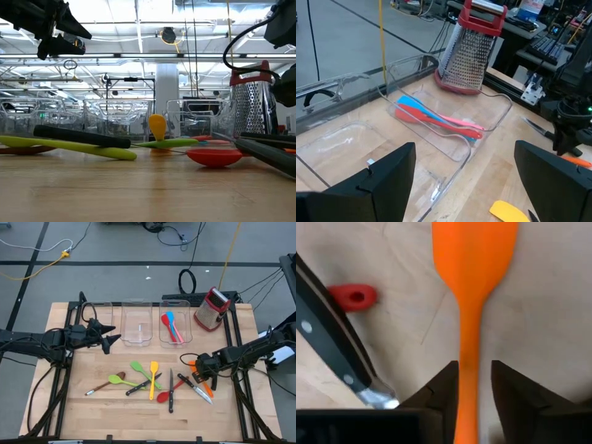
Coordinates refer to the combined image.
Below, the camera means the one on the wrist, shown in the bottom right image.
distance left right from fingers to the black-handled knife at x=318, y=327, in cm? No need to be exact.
8 cm to the left
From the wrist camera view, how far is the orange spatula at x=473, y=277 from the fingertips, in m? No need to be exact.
around 0.05 m
